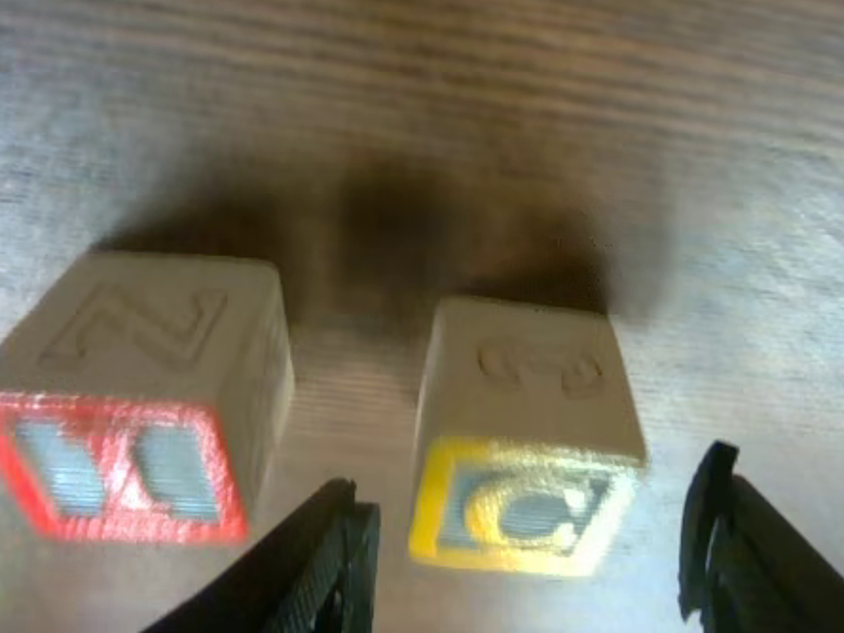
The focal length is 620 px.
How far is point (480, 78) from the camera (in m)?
0.081
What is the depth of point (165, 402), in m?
0.073
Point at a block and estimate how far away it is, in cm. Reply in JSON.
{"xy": [128, 395], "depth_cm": 7.2}
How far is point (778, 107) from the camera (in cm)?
8.4
